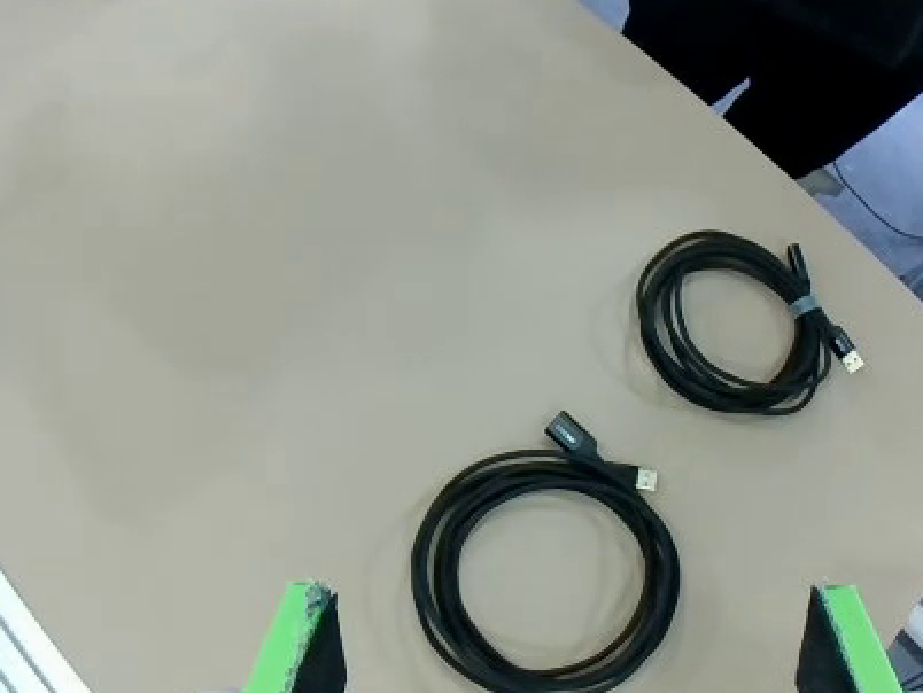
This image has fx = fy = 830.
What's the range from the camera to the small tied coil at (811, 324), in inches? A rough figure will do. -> 22 in.
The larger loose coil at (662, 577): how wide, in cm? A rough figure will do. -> 15 cm.
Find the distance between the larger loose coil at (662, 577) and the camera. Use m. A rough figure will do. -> 0.48 m.
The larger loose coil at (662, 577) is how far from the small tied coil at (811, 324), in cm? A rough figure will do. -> 21 cm.
